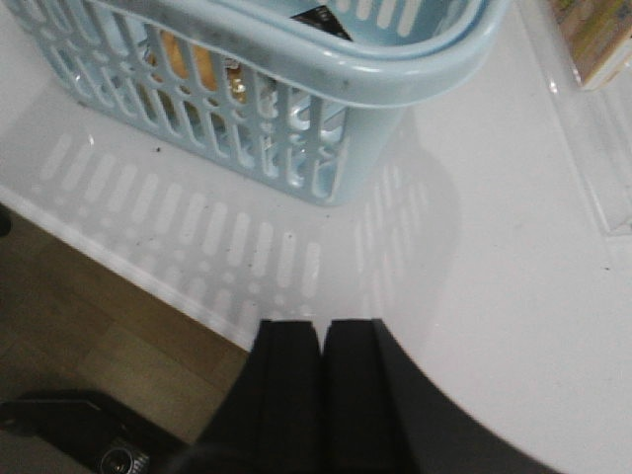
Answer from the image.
**Figure out whether the spot at (x=473, y=396) or the spot at (x=468, y=88) is nearer the camera.**
The spot at (x=473, y=396).

**what is distance of the spot at (x=272, y=438) to the camera**
7.4 centimetres.

**Range to the spot at (x=282, y=396)?**
8.5 centimetres.

**I need to know: is the spot at (x=194, y=360) nearer the camera than the spot at (x=389, y=39) is? True or false?**
False.

**What depth does the camera see the spot at (x=314, y=313) at?**
34.0 centimetres.

**Estimate the real-world distance between the spot at (x=194, y=360) and the spot at (x=282, y=396).**
105.3 centimetres.

